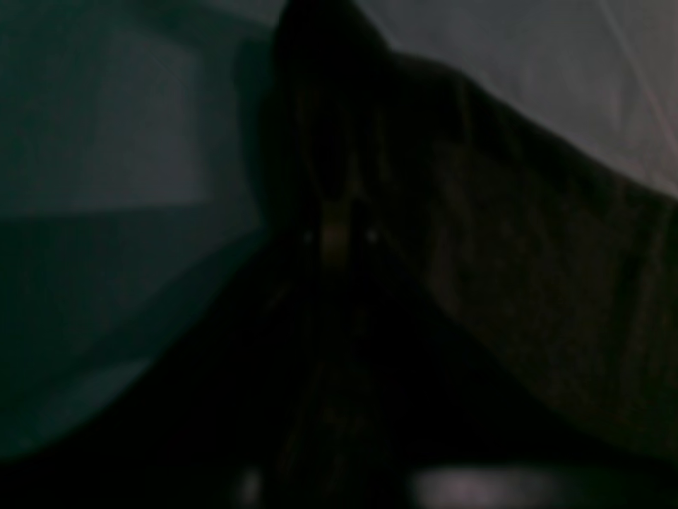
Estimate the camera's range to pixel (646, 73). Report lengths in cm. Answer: about 19.7 cm
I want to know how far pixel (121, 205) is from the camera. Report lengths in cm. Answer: about 10.4 cm
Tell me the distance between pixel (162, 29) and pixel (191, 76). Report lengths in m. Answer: about 0.014 m
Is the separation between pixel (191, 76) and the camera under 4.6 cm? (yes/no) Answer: no
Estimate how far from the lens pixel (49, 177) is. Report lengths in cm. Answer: about 9.7 cm
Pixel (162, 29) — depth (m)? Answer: about 0.106 m
